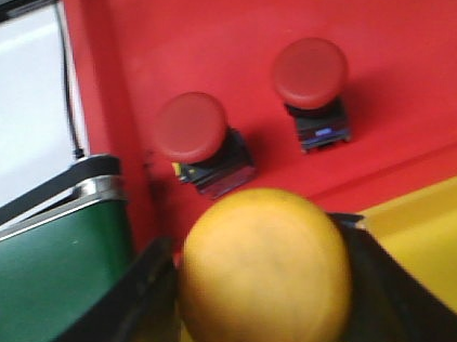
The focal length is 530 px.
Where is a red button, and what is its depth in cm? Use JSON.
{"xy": [309, 70], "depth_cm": 26.6}
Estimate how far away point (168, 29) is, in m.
0.38
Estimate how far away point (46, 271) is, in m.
0.26
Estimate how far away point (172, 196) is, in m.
0.33
